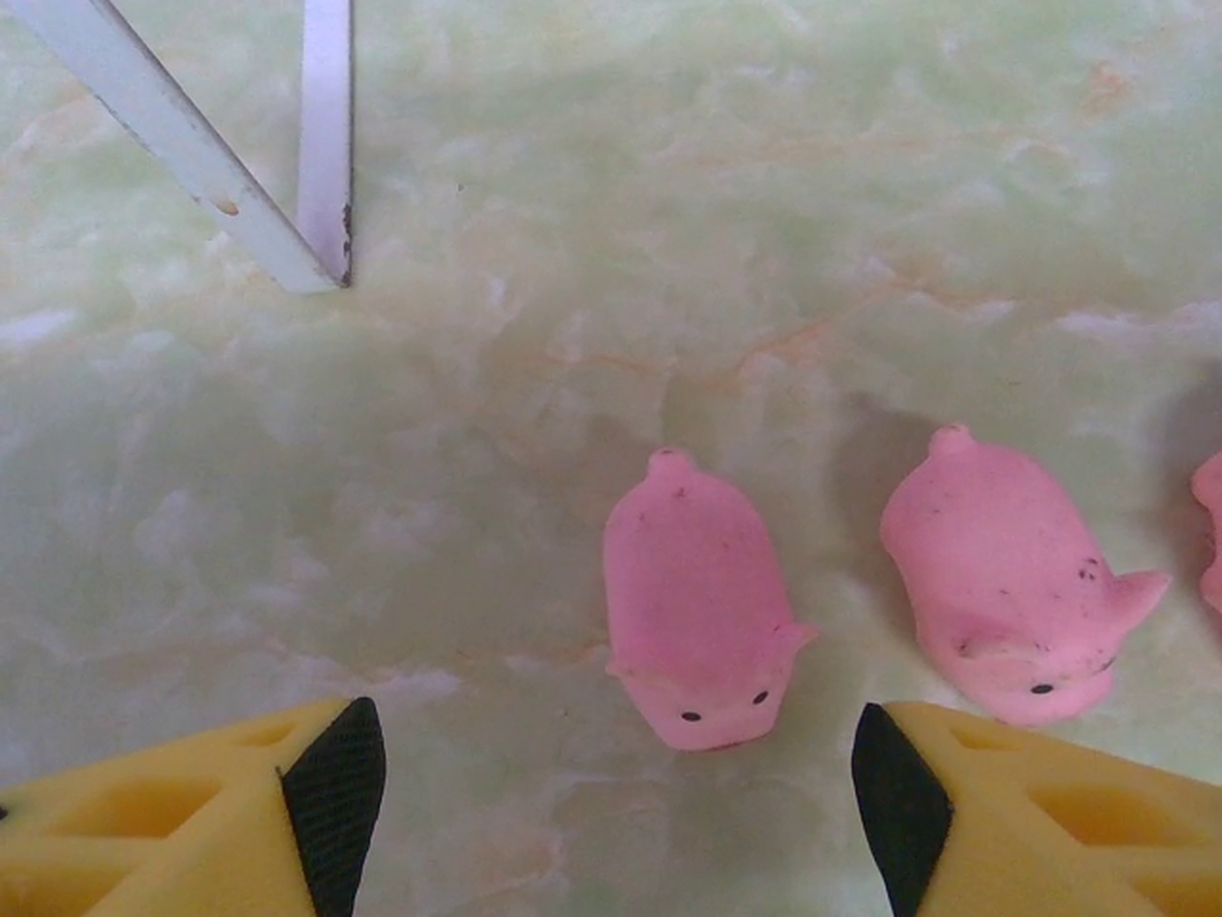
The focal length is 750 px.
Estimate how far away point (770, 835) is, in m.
0.131
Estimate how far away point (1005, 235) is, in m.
0.157
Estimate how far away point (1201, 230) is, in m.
0.154
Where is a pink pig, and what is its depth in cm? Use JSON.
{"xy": [707, 635], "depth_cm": 11.6}
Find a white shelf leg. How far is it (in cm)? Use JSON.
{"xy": [86, 33], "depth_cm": 9.7}
